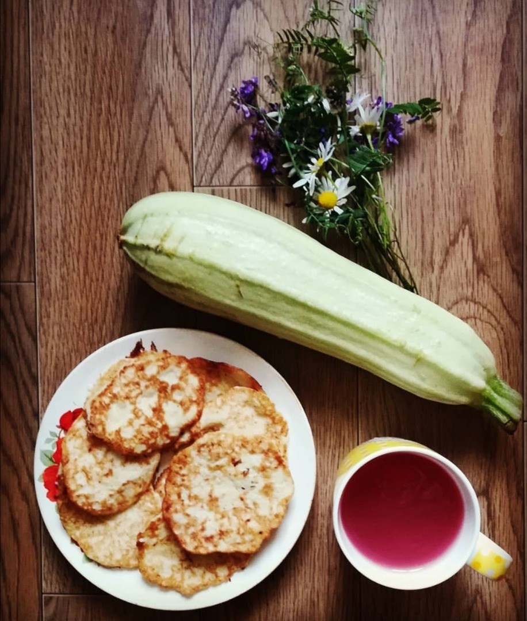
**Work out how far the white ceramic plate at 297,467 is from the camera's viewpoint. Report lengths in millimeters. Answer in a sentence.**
The white ceramic plate at 297,467 lies at roughly 683 mm from the camera.

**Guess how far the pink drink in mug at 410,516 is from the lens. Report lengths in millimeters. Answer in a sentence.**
The range from the camera to the pink drink in mug at 410,516 is 665 mm.

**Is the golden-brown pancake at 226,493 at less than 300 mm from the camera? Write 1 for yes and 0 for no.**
0

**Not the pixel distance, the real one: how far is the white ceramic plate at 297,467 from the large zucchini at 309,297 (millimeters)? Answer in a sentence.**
A straight line from the white ceramic plate at 297,467 to the large zucchini at 309,297 would be 123 mm long.

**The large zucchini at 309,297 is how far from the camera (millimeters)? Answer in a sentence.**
The camera is separated from the large zucchini at 309,297 by 647 mm.

